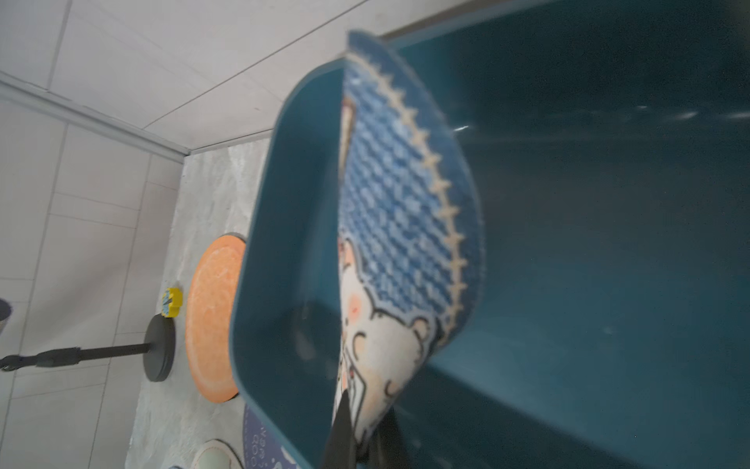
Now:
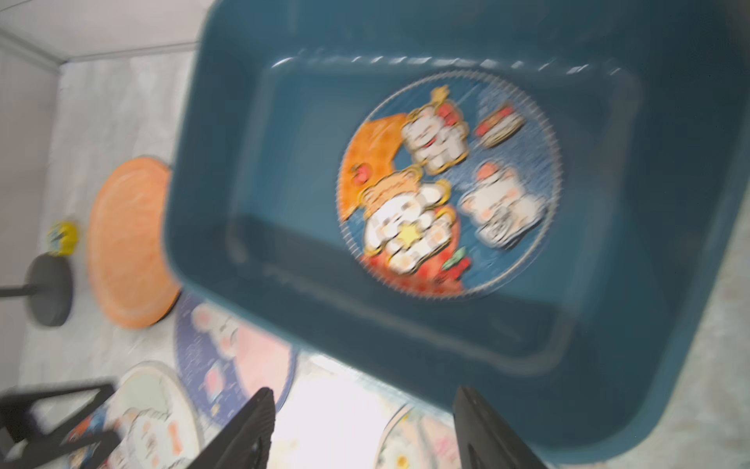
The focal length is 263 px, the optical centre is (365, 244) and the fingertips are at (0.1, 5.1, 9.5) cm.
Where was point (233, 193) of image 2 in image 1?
[298, 277]
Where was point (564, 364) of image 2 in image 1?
out of view
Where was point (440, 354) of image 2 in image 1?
out of view
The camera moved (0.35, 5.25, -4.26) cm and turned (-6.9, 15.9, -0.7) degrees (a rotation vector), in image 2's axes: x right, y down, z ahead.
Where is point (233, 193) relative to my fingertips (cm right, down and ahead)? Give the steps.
Same point in image 1: (298, 277)
Lens distortion: small, but non-square pixels can throw off triangulation
Depth ≈ 28.7 cm
Right of the camera ≈ -14.4 cm
Down from the camera ≈ -5.2 cm
Offset = (right, down, depth) − fingertips = (-14.4, -5.2, 28.7) − (0.1, 5.1, 9.5) = (-14.5, -10.3, 19.2) cm
Between the fingers? no
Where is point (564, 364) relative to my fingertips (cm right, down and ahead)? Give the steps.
Same point in image 1: out of view, so can't triangulate
Depth ≈ 18.0 cm
Right of the camera ≈ 13.7 cm
Down from the camera ≈ 7.7 cm
Offset = (right, down, depth) − fingertips = (13.7, 7.7, 18.0) − (0.1, 5.1, 9.5) = (13.6, 2.6, 8.5) cm
Between the fingers? no
